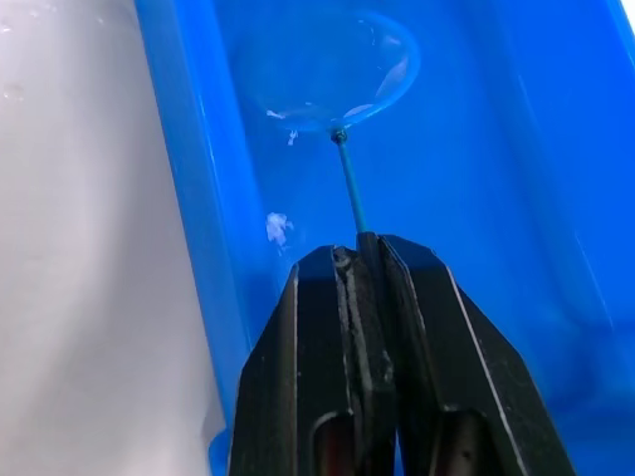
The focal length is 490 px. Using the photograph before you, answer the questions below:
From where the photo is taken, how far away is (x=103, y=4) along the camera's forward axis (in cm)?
19.5

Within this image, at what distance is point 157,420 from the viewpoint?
0.548ft

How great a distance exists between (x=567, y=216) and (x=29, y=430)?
0.776ft

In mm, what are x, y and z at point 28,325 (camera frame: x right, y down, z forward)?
(-94, 29, 160)

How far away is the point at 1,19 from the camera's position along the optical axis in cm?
17.7

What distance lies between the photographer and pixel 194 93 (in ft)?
0.38

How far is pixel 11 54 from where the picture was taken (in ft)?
0.58

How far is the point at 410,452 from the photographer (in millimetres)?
64

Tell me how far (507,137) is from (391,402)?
211 mm

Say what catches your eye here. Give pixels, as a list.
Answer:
- net [328, 69]

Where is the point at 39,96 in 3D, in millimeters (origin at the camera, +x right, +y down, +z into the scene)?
(-101, -52, 178)

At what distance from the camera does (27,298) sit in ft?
0.53

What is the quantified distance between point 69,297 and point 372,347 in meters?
0.14

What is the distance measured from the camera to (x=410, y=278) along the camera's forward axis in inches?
2.81

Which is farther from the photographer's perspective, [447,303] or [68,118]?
[68,118]

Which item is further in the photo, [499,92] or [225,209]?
[499,92]
